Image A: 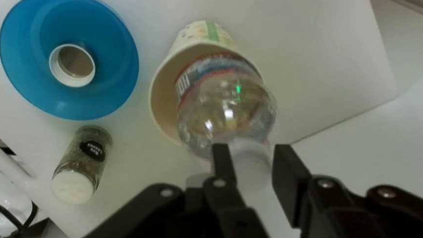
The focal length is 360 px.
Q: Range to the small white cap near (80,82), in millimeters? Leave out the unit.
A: 355
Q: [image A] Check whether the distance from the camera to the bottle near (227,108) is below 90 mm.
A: no
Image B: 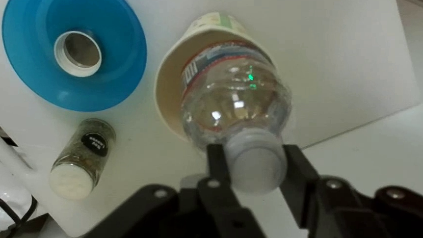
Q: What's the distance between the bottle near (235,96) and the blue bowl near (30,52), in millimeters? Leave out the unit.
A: 223
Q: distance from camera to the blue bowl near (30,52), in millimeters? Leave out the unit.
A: 315
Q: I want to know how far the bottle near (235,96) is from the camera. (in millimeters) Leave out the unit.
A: 185
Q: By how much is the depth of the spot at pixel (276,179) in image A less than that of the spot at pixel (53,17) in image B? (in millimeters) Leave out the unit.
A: 155
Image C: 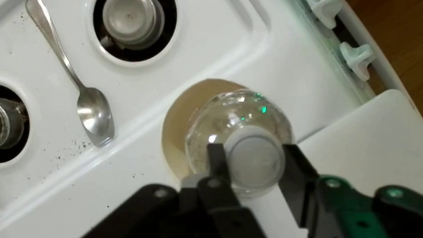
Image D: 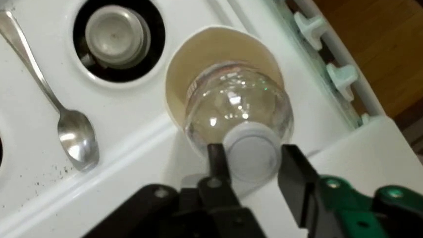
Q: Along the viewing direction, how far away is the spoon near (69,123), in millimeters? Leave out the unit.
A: 378
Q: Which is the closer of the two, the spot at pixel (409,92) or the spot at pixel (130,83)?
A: spot at pixel (130,83)
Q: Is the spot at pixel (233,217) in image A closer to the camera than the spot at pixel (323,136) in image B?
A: yes
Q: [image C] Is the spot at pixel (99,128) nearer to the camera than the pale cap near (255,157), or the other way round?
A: pale cap near (255,157)
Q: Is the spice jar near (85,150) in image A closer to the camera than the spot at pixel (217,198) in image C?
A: no
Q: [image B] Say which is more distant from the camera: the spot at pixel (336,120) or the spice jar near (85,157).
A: spot at pixel (336,120)
